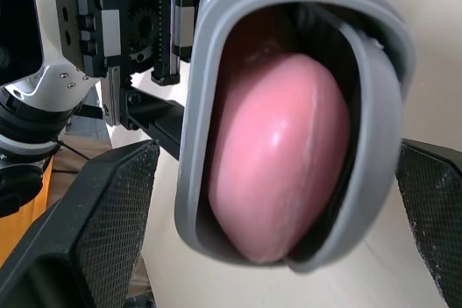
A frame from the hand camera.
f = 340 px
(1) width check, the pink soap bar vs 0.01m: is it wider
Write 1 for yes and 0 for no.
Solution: 1
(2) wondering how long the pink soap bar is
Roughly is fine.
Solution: 0.04m
